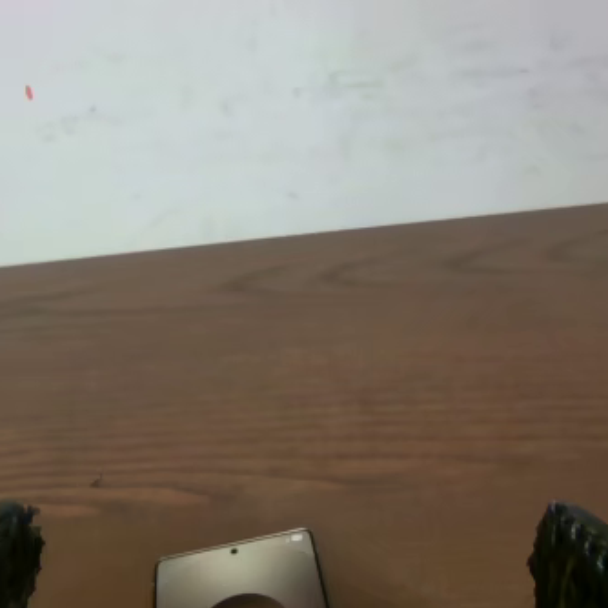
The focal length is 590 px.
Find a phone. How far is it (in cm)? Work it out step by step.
Position in the image: (239, 601)
Opposite edges: (155, 591), (324, 591)
Span in pixels = 324 − 155 = 169 px
Real span ≈ 7.5 cm
Depth = focal length × real span ÷ span in pixels = 590 × 7.5 ÷ 169 = 26.2 cm
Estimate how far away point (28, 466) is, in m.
0.35
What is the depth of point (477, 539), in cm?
28.2
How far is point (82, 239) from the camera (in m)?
0.60
